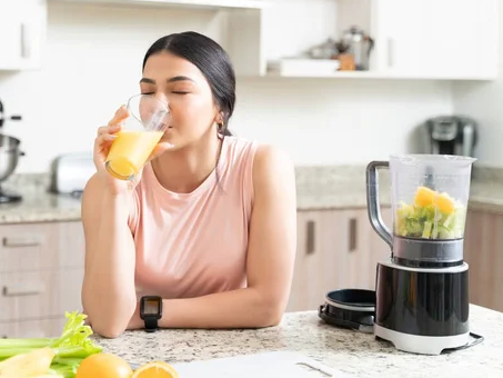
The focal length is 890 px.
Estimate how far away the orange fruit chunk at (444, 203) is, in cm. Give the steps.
Edge pixels: (444, 192), (444, 214)
Real span: about 3.6 cm
Span in the image = 214 - 192 = 22 px
Distance from the camera = focal length * real span / span in the image = 890 * 3.6 / 22 = 145.6 cm
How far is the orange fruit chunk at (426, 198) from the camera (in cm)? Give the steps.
Edge pixels: (414, 197), (435, 196)
Real span: about 3.5 cm
Span in the image = sqrt((435 - 414)^2 + (197 - 196)^2) = 21 px
Distance from the camera = focal length * real span / span in the image = 890 * 3.5 / 21 = 148.3 cm
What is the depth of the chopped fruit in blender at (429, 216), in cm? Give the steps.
Edge pixels: (394, 212), (466, 212)
Real span: about 12.2 cm
Span in the image = 466 - 394 = 72 px
Distance from the camera = focal length * real span / span in the image = 890 * 12.2 / 72 = 150.8 cm
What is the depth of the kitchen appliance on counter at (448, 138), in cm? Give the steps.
Edge pixels: (427, 135), (477, 135)
Real span: about 24.5 cm
Span in the image = 477 - 427 = 50 px
Distance from the camera = focal length * real span / span in the image = 890 * 24.5 / 50 = 436.1 cm
